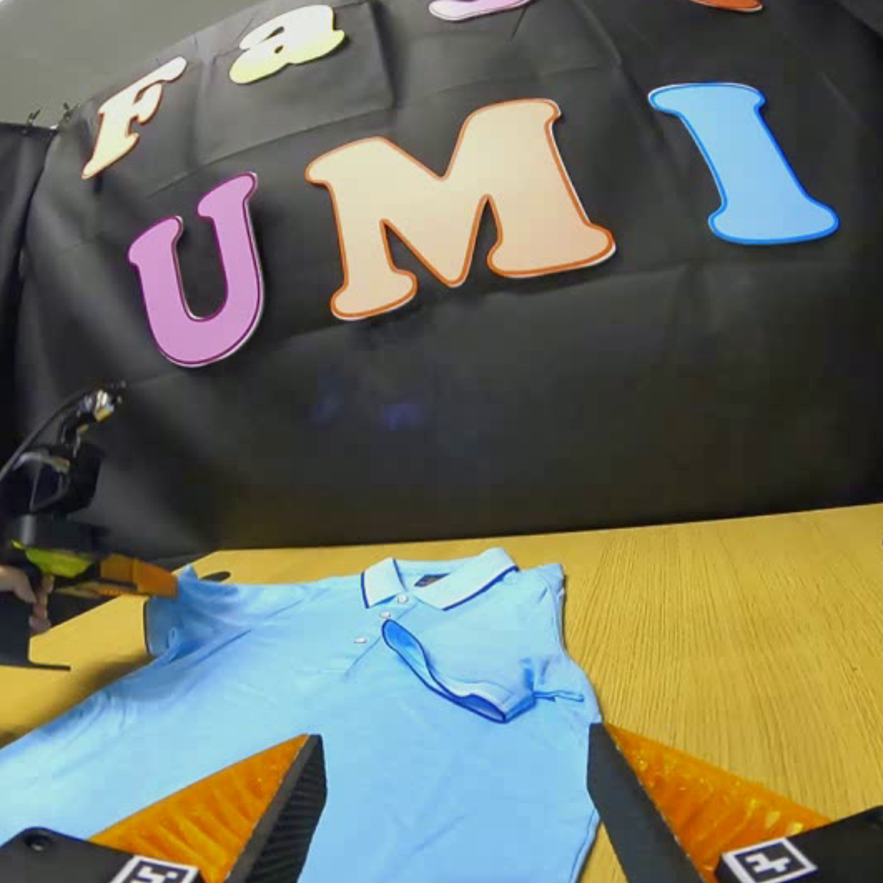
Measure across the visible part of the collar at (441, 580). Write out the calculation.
Real size ~ 14.4 cm
Opposite edges: (363, 589), (504, 574)
Apparent size = sqrt((504 - 363)**2 + (589 - 574)**2) = 142 px
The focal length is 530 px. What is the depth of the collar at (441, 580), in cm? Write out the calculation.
Distance = focal length * real size / apparent size = 530 * 14.4 / 142 = 53.7 cm
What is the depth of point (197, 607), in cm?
48.7
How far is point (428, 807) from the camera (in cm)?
23.4
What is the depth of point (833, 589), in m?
0.35
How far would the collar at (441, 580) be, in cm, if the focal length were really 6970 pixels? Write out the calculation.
Distance = focal length * real size / apparent size = 6970 * 14.4 / 142 = 706.8 cm
